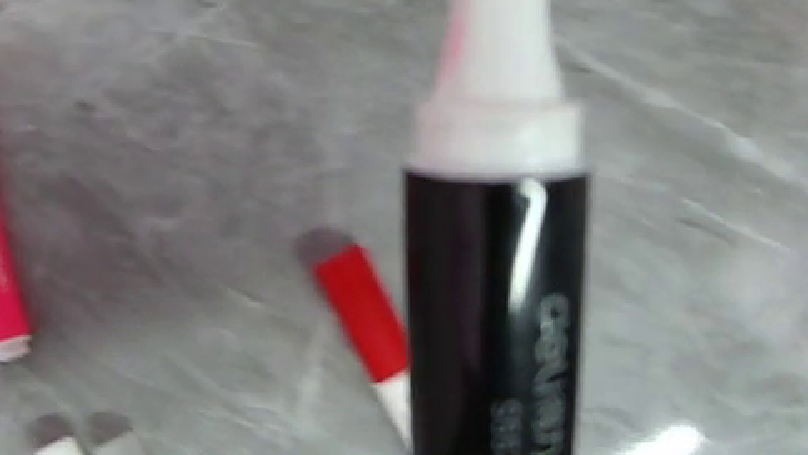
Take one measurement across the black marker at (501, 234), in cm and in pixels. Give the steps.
Physical size ≈ 1.3 cm
Edges: (407, 234), (585, 234)
Size in the image = 585 - 407 = 178 px
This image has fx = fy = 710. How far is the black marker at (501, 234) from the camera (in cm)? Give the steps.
Distance = focal length * physical size / size in the image = 710 * 1.3 / 178 = 5.2 cm
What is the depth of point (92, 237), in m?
0.183
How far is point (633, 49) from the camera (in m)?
0.242
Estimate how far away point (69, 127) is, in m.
0.184
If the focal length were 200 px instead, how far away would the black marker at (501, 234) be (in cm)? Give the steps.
Distance = focal length * physical size / size in the image = 200 * 1.3 / 178 = 1.5 cm
